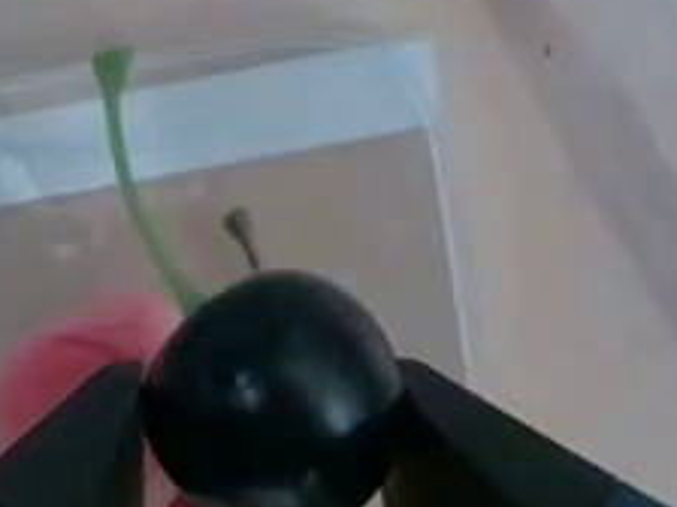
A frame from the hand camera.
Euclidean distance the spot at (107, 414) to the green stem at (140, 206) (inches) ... 2
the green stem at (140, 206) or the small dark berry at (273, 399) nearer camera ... small dark berry
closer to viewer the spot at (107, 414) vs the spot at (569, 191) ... spot at (107, 414)
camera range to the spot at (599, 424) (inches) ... 6
